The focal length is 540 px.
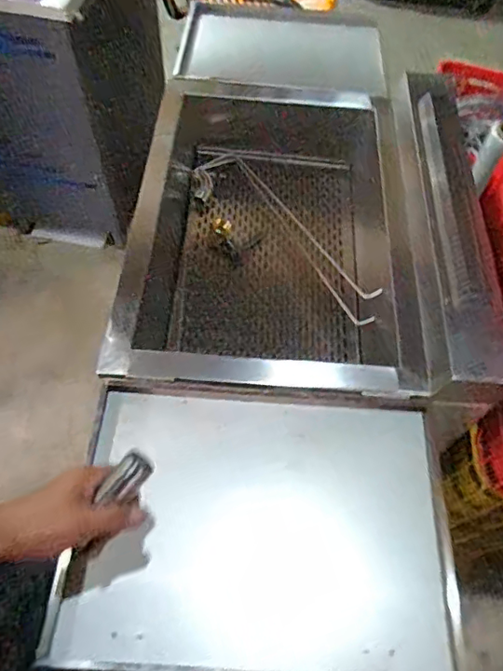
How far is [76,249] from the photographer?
1.942 m

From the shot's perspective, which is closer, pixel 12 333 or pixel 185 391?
pixel 185 391

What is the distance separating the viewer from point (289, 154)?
4.036 ft

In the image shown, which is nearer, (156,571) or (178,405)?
(156,571)

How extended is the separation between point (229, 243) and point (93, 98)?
727mm

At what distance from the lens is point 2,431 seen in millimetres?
1567

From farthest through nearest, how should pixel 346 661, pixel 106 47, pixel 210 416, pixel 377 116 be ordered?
pixel 106 47 → pixel 377 116 → pixel 210 416 → pixel 346 661

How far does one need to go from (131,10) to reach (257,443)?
3.528ft

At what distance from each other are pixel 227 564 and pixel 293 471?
0.142m

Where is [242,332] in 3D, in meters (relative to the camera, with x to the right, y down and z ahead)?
(-0.016, -0.011, 1.072)

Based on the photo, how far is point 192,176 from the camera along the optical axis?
45.94 inches

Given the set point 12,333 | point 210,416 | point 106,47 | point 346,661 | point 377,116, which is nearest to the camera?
point 346,661

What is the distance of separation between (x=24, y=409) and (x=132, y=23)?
1094 millimetres

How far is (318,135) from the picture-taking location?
1.192m

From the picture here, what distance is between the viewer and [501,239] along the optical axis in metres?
0.877

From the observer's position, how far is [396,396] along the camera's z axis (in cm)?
78.1

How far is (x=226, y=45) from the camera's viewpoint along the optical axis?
129.7 cm

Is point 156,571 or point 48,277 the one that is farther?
point 48,277

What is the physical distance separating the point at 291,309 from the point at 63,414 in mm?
864

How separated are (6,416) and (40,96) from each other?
914mm

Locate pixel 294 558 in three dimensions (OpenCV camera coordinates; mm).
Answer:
(56, 279, 707)

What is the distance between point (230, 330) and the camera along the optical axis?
1.071 m

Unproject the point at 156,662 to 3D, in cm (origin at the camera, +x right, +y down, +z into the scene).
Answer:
(-10.5, 36.3, 64.2)
